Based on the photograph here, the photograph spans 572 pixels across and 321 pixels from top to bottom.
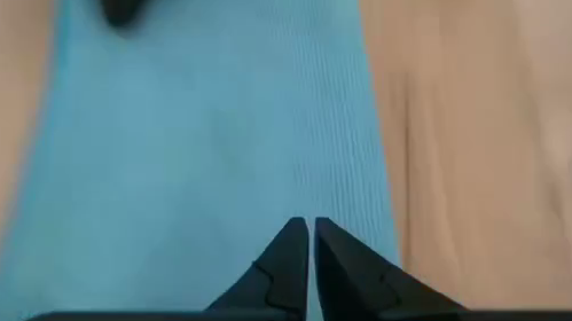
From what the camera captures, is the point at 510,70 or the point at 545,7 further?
the point at 545,7

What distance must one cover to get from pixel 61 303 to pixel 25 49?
13.0 cm

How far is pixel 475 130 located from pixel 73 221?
18.2 cm

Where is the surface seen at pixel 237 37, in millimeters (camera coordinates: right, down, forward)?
(-25, -64, 193)

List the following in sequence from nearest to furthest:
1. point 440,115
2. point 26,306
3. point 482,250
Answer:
point 26,306 < point 482,250 < point 440,115

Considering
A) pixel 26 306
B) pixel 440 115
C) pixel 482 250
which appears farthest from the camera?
pixel 440 115

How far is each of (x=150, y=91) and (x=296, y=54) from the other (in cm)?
7.4

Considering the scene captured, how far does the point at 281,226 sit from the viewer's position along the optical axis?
149mm

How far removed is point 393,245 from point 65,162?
0.467 ft

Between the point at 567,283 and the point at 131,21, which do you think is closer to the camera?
the point at 567,283

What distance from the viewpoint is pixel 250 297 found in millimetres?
61

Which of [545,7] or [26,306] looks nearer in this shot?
[26,306]

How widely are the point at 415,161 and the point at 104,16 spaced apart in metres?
0.174

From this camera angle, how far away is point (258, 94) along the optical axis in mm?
178

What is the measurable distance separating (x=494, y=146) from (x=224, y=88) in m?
0.130

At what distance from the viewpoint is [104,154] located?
0.523 ft

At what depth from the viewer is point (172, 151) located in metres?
0.162

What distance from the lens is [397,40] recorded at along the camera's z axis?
0.664ft

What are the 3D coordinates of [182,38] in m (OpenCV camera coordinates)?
(-0.053, -0.063, 0.191)

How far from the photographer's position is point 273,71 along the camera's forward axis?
0.184 m

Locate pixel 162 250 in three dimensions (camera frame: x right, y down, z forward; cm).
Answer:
(-4.8, 3.5, 14.2)

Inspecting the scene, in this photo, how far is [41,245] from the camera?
14.0cm

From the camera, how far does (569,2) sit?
8.87 inches
